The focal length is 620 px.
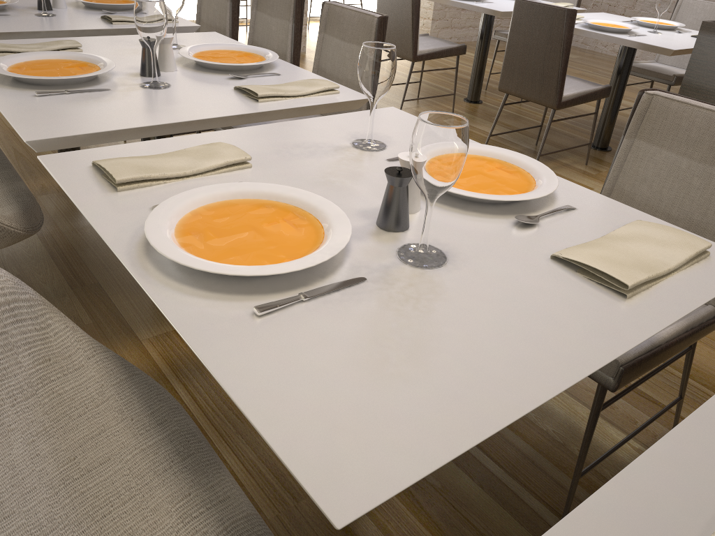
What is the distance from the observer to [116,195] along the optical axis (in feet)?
3.60

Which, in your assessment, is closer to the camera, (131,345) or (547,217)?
(547,217)

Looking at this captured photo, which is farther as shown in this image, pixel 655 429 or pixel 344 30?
pixel 344 30

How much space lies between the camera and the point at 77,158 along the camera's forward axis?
48.5 inches

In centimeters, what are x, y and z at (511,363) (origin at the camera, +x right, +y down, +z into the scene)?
(19, 15, 78)

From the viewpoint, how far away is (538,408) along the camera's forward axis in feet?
5.97

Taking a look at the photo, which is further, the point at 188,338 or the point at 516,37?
the point at 516,37

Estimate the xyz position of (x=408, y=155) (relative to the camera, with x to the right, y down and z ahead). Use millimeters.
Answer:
(92, -157, 1120)

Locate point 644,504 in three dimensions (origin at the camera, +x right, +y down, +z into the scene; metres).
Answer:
(0.28, 0.25, 0.60)

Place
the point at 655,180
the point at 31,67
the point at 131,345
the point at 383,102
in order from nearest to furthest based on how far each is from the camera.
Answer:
the point at 655,180 < the point at 31,67 < the point at 131,345 < the point at 383,102

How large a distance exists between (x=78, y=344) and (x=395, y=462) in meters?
0.69

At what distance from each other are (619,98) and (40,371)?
12.4 feet

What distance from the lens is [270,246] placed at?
37.3 inches

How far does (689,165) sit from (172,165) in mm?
1210

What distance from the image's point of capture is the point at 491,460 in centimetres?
163

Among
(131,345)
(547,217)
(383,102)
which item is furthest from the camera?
(383,102)

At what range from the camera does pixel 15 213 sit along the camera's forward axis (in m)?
1.46

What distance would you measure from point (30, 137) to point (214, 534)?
93 centimetres

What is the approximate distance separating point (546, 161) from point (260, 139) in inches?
107

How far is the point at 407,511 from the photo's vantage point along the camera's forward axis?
1.47 meters

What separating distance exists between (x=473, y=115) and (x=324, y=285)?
3.84 metres

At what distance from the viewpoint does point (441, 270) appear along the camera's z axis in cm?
97

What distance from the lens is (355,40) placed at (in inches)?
94.7
